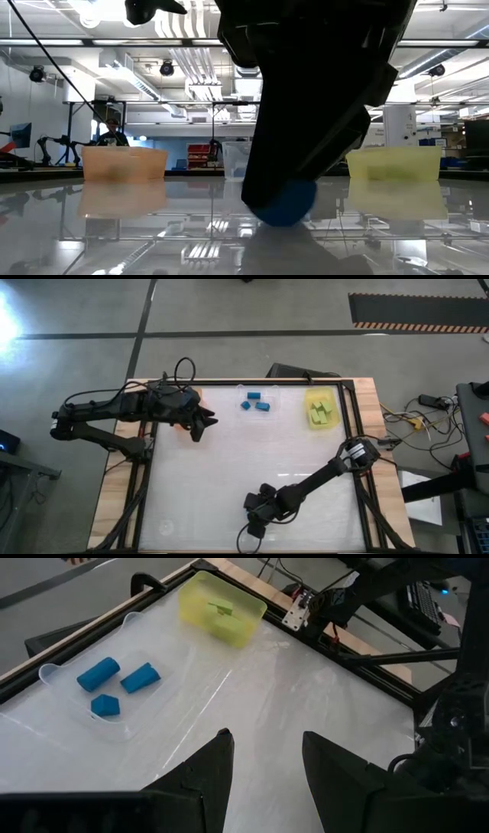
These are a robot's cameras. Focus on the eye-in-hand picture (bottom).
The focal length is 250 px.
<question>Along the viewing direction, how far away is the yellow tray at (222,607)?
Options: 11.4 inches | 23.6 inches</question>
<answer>23.6 inches</answer>
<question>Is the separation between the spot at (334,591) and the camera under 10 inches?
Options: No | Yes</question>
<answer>No</answer>
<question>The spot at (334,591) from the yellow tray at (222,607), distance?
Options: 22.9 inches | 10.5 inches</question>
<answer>10.5 inches</answer>
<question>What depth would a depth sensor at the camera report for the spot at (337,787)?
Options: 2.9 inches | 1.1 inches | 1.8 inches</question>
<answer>2.9 inches</answer>
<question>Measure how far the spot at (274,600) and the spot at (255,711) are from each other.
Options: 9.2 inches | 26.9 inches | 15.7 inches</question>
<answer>15.7 inches</answer>
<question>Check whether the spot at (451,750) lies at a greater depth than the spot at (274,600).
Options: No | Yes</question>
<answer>No</answer>
